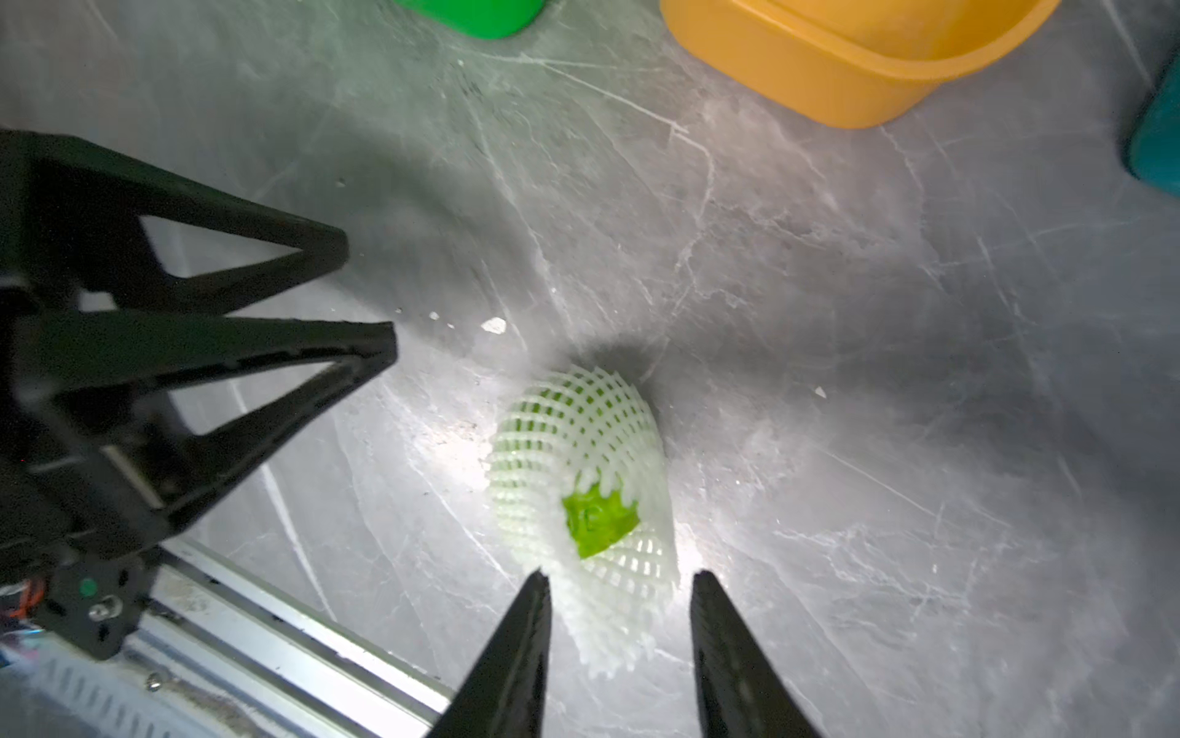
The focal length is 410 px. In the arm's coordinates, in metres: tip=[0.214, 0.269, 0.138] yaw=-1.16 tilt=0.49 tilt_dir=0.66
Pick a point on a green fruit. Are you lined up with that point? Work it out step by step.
Green fruit: pixel (600, 518)
Spot straight below the gripper: (634, 491)
Offset right in the image ≈ -0.013 m
Offset up in the image ≈ -0.007 m
Image right, in the arm's axes = (cos(yaw), sin(yaw)) = (cos(-1.16), sin(-1.16)) = (0.399, -0.917)
Image up, in the arm's axes = (-sin(yaw), cos(yaw)) = (0.917, 0.399)
Move = offset right × image right + offset up × image up = -0.013 × (0.399, -0.917) + (-0.007) × (0.917, 0.399) = (-0.012, 0.009) m
New position = tip + move = (0.214, 0.269) + (-0.012, 0.009) = (0.202, 0.278) m
Length of the move = √((-0.012)² + 0.009²) = 0.015 m
Lined up (within 0.02 m)? 0.015 < 0.02, so yes
